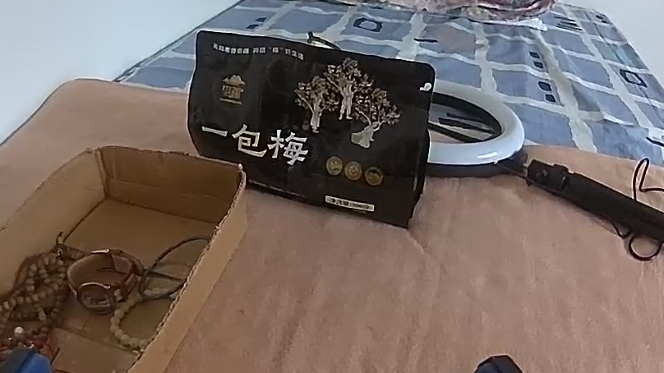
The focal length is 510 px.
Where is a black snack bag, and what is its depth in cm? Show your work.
Position in the image: (319, 125)
Edges: (294, 197), (321, 47)
Span in the image = sqrt((321 - 294)^2 + (197 - 47)^2) = 152 px
Real span: about 14.4 cm
Depth = focal length * real span / span in the image = 510 * 14.4 / 152 = 48.3 cm
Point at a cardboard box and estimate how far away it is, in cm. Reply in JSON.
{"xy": [136, 202], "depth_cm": 49.0}
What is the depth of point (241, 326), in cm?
37.3
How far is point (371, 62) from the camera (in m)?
0.412
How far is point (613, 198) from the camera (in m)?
0.435
